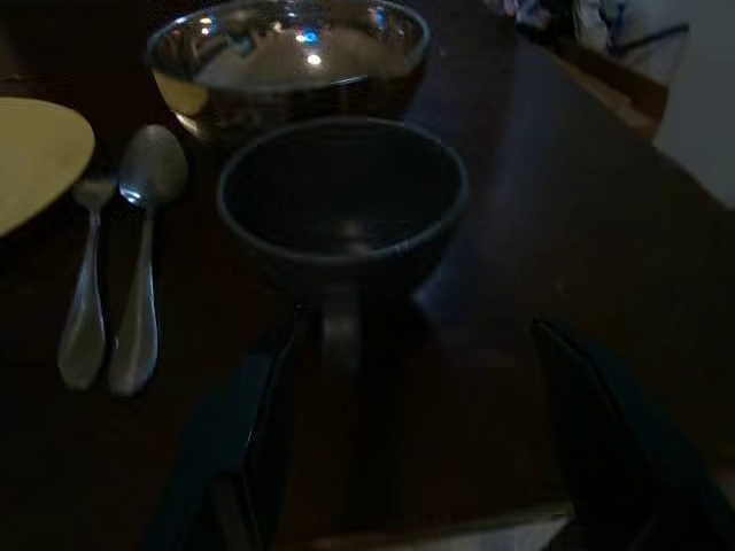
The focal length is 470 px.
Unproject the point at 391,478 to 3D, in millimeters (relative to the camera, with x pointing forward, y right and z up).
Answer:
(169, 9, -76)

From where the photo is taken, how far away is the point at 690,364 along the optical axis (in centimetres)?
20.3

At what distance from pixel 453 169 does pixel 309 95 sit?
0.303 feet

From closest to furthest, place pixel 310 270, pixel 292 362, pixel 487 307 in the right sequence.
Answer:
pixel 292 362 → pixel 310 270 → pixel 487 307

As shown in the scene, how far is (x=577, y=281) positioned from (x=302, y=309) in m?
0.151

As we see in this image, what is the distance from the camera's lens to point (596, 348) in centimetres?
8.9

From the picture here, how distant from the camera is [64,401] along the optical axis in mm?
191

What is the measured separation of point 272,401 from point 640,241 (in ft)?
0.822

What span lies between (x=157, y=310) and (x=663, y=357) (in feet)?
0.763

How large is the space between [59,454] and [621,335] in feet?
0.785

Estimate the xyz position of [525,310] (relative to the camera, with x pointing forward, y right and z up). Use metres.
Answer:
(0.224, 0.076, -0.020)

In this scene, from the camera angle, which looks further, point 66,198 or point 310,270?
point 66,198

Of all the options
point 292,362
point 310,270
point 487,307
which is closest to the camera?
point 292,362

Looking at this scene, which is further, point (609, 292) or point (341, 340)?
point (609, 292)

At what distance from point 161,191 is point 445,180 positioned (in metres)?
0.174

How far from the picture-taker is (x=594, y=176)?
0.307m

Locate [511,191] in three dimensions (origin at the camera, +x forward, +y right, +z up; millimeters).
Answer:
(298, 92, 49)

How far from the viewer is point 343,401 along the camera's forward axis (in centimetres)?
19.0

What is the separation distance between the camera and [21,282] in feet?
0.775

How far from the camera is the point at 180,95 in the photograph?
0.827 ft

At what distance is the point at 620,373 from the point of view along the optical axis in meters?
0.082

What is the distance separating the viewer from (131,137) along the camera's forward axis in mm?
333

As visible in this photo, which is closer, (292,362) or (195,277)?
(292,362)
